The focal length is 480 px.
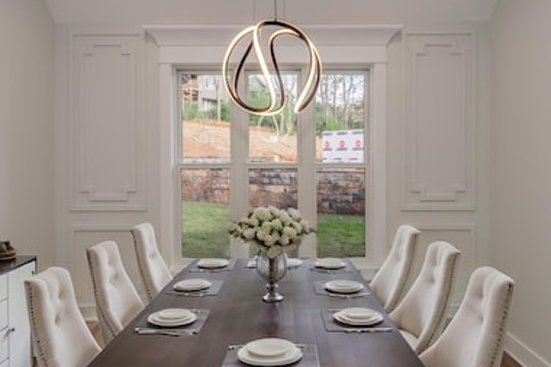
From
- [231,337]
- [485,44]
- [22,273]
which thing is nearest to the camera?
[231,337]

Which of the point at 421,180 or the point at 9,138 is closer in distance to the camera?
the point at 9,138

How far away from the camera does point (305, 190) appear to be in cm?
433

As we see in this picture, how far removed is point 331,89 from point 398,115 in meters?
0.66

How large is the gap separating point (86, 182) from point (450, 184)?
3.13m

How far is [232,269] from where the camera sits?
2.99 metres

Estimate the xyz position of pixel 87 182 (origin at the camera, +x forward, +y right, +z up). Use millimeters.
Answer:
(4130, -1612, 18)

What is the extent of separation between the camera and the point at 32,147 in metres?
3.77

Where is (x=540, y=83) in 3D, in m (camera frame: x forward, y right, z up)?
(3.20, 1.80, 0.68)

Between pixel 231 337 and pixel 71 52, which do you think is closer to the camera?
pixel 231 337

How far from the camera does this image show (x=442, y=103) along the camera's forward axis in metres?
4.06

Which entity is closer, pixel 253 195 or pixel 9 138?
pixel 9 138

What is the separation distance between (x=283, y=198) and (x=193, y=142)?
97cm

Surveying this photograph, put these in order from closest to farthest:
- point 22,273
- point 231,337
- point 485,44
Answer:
point 231,337
point 22,273
point 485,44

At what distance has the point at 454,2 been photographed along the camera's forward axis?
387 cm

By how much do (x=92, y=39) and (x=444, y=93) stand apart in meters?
3.06

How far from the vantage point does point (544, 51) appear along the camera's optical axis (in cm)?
314

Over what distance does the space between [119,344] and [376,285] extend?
1.76m

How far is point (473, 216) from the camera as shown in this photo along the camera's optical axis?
410cm

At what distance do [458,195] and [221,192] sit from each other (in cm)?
210

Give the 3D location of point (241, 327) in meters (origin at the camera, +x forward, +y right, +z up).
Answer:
(1.99, -0.14, -0.59)

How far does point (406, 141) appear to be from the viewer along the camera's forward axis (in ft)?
13.4

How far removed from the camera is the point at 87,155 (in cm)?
412
